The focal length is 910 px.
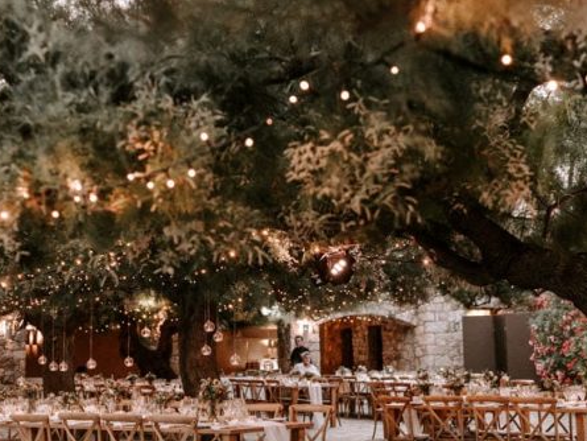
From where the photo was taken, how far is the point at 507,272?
4882 millimetres

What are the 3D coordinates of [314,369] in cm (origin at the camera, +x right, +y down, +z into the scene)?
(41, 296, 1821)

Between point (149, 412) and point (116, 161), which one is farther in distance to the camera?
point (149, 412)

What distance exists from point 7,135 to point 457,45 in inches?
64.0

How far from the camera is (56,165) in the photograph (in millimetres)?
3068

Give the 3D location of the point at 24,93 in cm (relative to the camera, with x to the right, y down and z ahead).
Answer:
(-95, -45, 314)

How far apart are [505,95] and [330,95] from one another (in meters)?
1.00

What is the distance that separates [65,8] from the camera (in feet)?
10.1

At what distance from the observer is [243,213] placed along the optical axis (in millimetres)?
3542

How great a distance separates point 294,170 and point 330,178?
162mm

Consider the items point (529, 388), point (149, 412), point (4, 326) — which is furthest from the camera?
point (4, 326)

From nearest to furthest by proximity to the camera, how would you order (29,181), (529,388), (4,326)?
(29,181) < (529,388) < (4,326)

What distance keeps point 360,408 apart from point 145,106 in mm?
15430

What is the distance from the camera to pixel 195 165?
10.5 feet

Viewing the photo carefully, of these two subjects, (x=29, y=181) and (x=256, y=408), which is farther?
(x=256, y=408)

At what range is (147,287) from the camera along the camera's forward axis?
11.7 m

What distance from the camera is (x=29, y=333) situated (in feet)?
64.2

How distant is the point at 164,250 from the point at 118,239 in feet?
1.74

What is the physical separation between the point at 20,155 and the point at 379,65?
4.34 ft

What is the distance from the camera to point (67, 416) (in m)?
7.18

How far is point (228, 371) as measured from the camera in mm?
24245

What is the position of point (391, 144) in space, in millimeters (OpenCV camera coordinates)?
(338, -265, 3221)

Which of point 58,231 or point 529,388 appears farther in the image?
point 529,388
